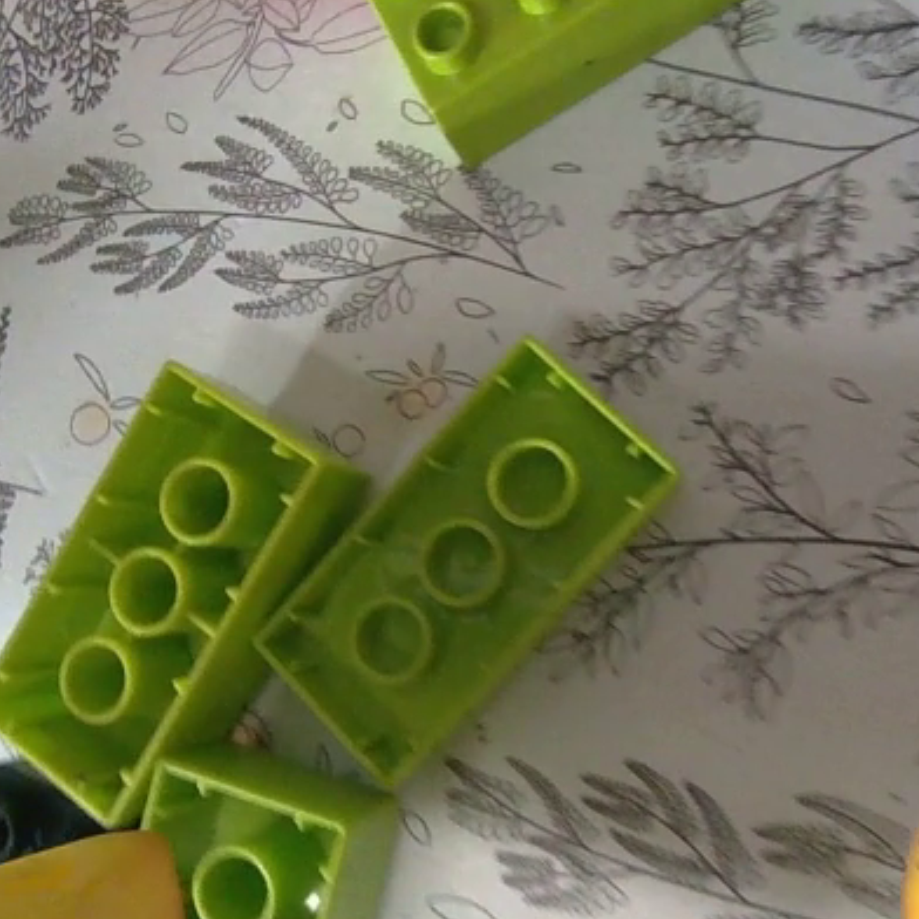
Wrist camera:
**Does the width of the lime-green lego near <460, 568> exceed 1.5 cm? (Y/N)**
Y.

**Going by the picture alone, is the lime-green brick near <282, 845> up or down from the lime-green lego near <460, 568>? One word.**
Down.

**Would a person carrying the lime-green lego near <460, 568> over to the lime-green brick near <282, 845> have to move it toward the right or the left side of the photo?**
Left.

